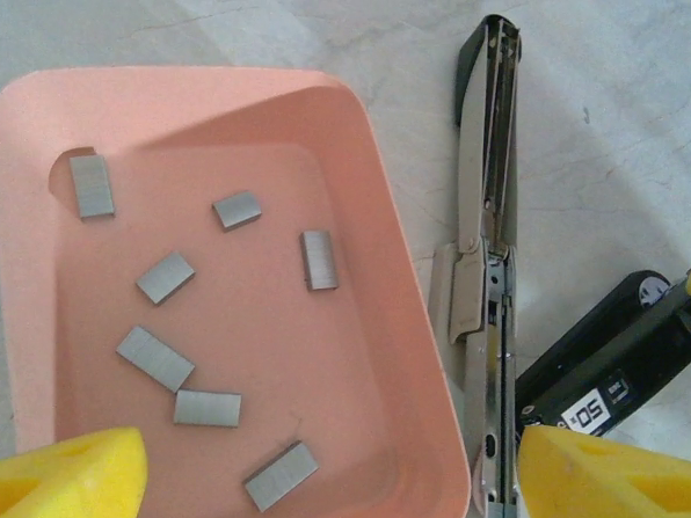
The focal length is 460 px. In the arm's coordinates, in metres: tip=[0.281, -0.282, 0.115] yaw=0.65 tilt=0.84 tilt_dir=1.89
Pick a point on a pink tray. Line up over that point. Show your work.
Pink tray: at (333, 370)
Going straight down, the gripper lands at: (247, 443)
Error right in the picture ~ 0.035 m
Error up in the picture ~ 0.030 m
Picture right, in the arm's axes = (cos(yaw), sin(yaw)) = (cos(0.65), sin(0.65)) = (0.796, 0.605)
Picture up, in the arm's axes = (-sin(yaw), cos(yaw)) = (-0.605, 0.796)
Move = error right * picture right + error up * picture up = 0.035 * (0.796, 0.605) + 0.030 * (-0.605, 0.796) = (0.010, 0.045) m
Target = tip + move = (0.281, -0.282) + (0.010, 0.045) = (0.291, -0.237) m
Distance to move = sqrt(0.010**2 + 0.045**2) = 0.046 m
Lined up before moving (within 0.02 m)? 0.046 >= 0.02, so no
